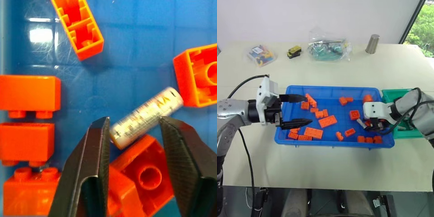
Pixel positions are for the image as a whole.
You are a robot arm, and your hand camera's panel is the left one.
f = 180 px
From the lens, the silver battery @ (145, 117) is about 11.3 cm away.
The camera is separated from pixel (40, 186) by 9.8 cm.
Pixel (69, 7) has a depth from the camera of 10.6 cm.
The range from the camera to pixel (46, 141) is 10.1 cm.
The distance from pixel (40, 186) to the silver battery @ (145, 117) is 7.4 cm.
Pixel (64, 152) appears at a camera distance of 11.9 cm.
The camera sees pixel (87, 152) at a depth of 6.8 cm.
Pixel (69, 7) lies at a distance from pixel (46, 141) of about 8.0 cm.
